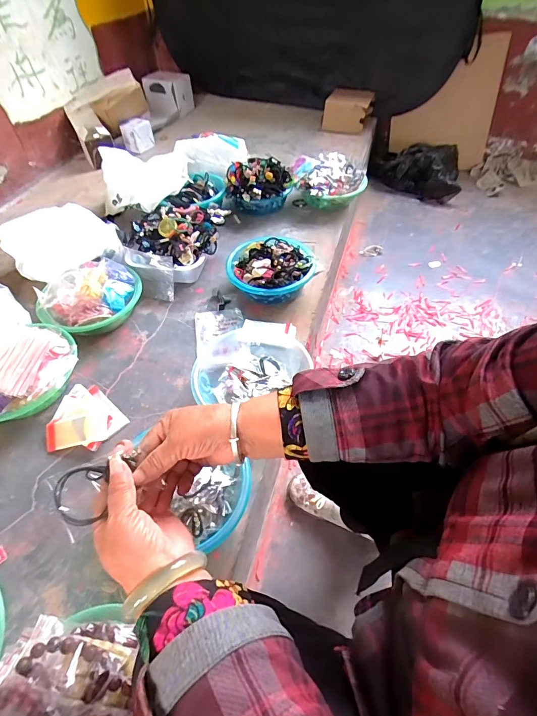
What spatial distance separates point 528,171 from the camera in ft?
5.57

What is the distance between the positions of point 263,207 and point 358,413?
100.8 cm

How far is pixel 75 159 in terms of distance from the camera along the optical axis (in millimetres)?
1546

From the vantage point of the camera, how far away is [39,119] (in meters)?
1.45

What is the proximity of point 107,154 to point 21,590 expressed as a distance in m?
1.14

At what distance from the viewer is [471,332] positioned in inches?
43.55

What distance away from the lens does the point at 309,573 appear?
2.358 ft

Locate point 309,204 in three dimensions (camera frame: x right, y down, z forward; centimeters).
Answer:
(14.1, -52.6, 122.9)

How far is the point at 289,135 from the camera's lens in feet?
5.48

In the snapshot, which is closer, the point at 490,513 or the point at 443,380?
the point at 490,513

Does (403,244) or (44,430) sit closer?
(44,430)

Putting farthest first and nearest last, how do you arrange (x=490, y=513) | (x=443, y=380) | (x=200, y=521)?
(x=200, y=521) → (x=443, y=380) → (x=490, y=513)

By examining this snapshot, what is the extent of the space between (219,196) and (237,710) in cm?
124.8

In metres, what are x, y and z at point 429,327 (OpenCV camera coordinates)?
(0.502, -0.095, 1.118)

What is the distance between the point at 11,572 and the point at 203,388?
0.42 metres

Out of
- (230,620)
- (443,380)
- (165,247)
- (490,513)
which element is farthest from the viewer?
(165,247)

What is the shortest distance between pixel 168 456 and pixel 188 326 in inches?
23.53

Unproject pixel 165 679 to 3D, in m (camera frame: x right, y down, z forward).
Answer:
(-0.069, 0.213, 0.238)

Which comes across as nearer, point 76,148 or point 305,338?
point 305,338

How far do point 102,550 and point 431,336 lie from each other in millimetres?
1040

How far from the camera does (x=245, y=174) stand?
1.13 m

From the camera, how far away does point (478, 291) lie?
1.22m

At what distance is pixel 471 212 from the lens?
153.2 centimetres
